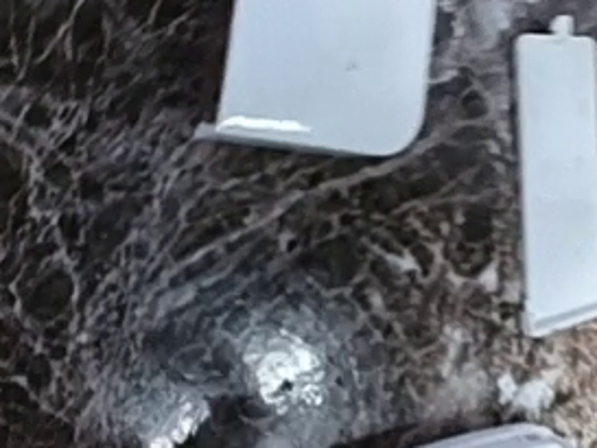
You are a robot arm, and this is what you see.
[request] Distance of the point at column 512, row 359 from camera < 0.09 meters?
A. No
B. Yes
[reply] A. No
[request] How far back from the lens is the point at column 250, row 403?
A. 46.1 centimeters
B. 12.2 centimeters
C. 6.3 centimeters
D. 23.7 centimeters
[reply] B. 12.2 centimeters
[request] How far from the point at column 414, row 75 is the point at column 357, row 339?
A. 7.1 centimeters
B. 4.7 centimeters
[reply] B. 4.7 centimeters
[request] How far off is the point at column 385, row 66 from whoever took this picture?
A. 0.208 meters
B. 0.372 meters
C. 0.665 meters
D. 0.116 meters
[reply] D. 0.116 meters
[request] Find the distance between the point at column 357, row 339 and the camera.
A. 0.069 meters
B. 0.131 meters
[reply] B. 0.131 meters
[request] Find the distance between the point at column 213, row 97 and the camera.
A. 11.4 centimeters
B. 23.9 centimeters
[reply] A. 11.4 centimeters
